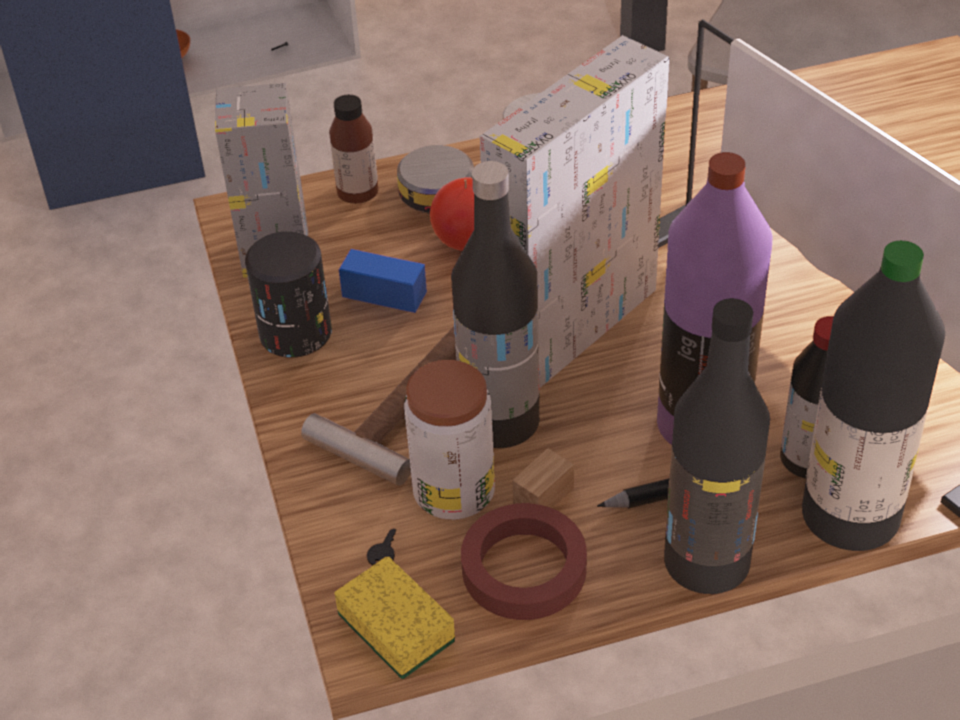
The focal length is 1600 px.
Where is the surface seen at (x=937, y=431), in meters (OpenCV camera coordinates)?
(0.430, 0.067, 1.500)

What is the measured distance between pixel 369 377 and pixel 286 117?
267mm

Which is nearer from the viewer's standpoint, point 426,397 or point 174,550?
point 426,397

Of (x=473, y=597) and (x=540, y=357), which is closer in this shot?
(x=473, y=597)

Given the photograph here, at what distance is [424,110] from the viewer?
3440mm

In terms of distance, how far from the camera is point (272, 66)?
355.7 centimetres

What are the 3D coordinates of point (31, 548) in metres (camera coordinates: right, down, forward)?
(-0.740, 0.311, 2.635)

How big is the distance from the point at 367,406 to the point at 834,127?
1.676 ft

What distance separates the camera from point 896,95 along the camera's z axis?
1869 mm

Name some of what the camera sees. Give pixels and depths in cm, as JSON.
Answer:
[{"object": "key", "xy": [382, 549], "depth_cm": 142.2}, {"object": "box", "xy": [259, 163], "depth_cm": 158.2}]

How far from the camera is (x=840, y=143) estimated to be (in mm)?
1443

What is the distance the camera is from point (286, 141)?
1.567m

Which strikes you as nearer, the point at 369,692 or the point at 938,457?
the point at 369,692

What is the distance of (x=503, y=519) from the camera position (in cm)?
141.4

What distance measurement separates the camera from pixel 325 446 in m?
1.496

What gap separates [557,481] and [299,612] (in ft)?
3.881

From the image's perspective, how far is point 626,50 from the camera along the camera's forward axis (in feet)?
4.767

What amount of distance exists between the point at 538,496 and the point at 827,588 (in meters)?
1.231
